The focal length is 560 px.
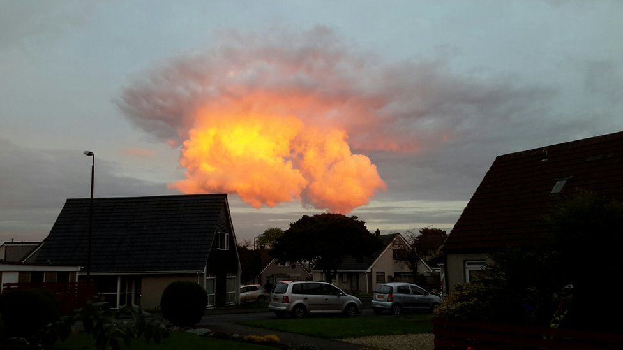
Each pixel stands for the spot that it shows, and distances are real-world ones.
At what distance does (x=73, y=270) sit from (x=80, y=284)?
8.21ft

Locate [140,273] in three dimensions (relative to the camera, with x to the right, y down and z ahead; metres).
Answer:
(-10.72, 6.17, 35.12)

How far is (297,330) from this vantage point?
65.6ft

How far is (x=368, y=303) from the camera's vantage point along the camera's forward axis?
42.6m

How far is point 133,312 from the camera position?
395cm

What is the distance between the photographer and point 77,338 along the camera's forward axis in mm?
16422

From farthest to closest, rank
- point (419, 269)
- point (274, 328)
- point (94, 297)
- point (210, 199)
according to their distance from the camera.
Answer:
point (419, 269)
point (210, 199)
point (274, 328)
point (94, 297)

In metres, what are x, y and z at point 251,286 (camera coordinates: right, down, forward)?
(-4.76, 8.91, 44.66)

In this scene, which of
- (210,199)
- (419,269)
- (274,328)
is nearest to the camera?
(274,328)

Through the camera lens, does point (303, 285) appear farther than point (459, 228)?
Yes

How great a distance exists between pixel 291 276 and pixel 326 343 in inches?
2400

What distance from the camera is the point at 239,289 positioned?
41.9 m

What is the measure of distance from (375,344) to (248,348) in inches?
152

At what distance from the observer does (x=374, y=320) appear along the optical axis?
80.6ft

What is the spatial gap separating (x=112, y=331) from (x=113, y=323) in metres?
0.14

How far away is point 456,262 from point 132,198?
2692 cm

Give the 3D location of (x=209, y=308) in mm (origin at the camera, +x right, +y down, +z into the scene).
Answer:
(-6631, 8676, 36219)

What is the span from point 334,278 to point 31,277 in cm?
3670

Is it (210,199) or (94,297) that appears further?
(210,199)

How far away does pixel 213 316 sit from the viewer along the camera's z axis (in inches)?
1176

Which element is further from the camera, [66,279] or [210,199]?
[210,199]

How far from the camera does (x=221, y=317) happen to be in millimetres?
29297

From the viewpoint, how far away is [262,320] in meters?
24.6
